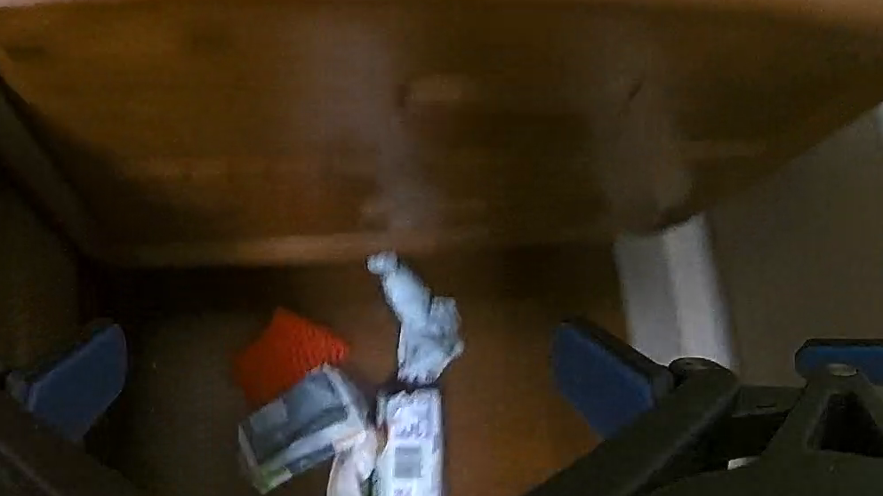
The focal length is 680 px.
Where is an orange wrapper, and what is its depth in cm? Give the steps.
Position in the image: (291, 351)
Edge pixels: (233, 377), (327, 327)
Span in pixels = √((327 − 233)² + (377 − 327)²) = 106 px
Real span ≈ 9.6 cm
Depth = focal length × real span ÷ span in pixels = 680 × 9.6 ÷ 106 = 61.6 cm
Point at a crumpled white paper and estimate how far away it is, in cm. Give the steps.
Position in the image: (420, 320)
Edge pixels: (406, 265), (437, 380)
Span in pixels = √((437 − 406)² + (380 − 265)²) = 119 px
Real span ≈ 11.2 cm
Depth = focal length × real span ÷ span in pixels = 680 × 11.2 ÷ 119 = 64.0 cm
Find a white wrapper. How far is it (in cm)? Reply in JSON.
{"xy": [411, 449], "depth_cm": 54.2}
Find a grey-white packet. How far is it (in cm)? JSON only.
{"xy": [304, 427], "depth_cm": 52.6}
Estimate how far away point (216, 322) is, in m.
0.592
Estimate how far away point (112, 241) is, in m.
0.442
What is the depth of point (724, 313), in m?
0.555
